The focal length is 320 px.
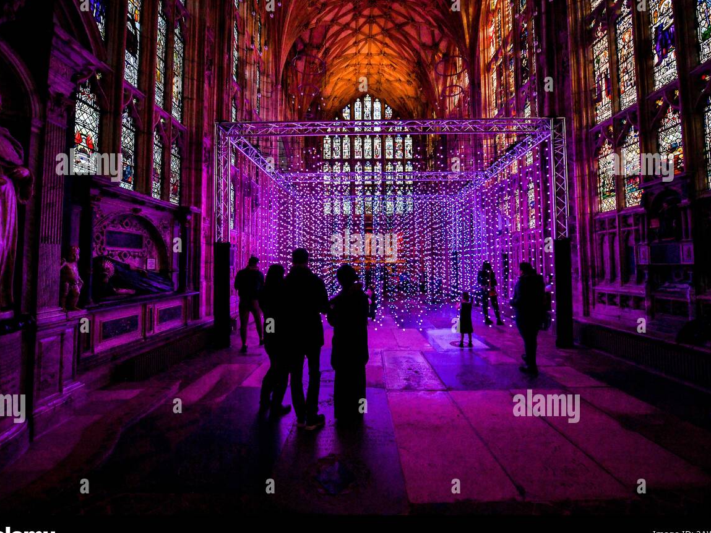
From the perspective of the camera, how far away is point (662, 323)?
5563mm

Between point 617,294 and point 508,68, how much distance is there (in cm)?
1024

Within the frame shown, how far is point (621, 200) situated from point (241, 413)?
844cm

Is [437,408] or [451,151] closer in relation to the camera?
[437,408]

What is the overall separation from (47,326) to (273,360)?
243cm

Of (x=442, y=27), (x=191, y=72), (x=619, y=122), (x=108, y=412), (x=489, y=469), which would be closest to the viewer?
(x=489, y=469)

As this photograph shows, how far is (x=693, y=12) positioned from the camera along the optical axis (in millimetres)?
5406

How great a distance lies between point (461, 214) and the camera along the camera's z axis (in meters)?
16.0

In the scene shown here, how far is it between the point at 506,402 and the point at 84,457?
174 inches

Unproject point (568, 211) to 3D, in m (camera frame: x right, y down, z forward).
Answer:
(5.56, -1.43, 8.18)

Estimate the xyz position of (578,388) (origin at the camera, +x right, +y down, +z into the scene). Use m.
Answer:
(3.16, 1.72, 4.37)

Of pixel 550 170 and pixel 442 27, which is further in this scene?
pixel 442 27

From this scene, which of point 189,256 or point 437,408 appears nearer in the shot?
point 437,408

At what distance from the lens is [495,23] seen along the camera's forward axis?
554 inches

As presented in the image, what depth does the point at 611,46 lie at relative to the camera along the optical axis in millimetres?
7155

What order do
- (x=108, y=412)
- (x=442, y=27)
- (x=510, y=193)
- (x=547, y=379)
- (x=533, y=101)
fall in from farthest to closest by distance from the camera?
(x=442, y=27) > (x=510, y=193) > (x=533, y=101) > (x=547, y=379) > (x=108, y=412)

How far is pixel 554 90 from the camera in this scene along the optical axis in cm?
884

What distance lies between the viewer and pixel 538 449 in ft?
9.28

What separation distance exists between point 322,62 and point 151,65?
18.1m

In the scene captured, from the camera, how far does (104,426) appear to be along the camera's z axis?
3419 mm

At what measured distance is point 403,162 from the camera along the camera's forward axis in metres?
26.6

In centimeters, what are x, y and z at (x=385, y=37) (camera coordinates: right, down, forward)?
(233, -1716, 2437)

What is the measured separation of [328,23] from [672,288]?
23824 millimetres
